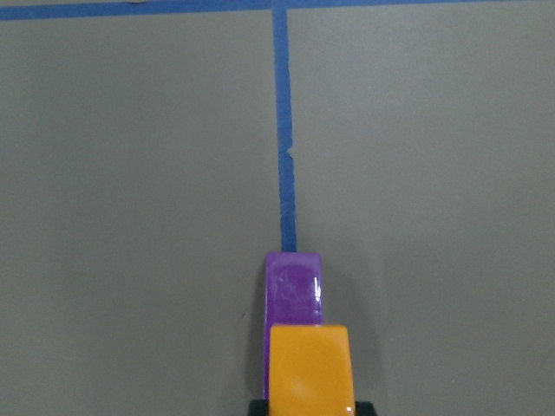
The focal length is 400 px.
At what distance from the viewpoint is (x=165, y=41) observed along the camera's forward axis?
0.872ft

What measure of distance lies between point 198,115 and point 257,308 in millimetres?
128

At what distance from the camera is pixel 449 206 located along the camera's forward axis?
0.252 m

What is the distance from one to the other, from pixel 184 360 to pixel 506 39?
0.959 ft

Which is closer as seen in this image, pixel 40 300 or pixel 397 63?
pixel 40 300

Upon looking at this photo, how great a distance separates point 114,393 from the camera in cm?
23.6

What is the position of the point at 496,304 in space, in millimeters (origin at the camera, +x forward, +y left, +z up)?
(244, -133, -60)

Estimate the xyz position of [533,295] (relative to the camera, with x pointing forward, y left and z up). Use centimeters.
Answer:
(24.5, -15.6, -5.5)

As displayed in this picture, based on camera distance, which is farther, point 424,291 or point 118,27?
point 118,27

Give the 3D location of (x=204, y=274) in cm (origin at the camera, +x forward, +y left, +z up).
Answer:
(24.6, 4.6, -4.1)

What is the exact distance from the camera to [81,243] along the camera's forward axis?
0.248m

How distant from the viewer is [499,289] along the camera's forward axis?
0.245m

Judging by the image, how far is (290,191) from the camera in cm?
25.3

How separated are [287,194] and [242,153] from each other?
0.039m

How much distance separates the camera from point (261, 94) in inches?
10.28

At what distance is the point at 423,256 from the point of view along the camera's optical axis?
24.8cm

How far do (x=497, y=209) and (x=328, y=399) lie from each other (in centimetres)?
17.0

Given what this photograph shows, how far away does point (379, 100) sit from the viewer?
261mm

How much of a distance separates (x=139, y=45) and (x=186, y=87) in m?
0.043

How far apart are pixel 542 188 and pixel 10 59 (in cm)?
35.5
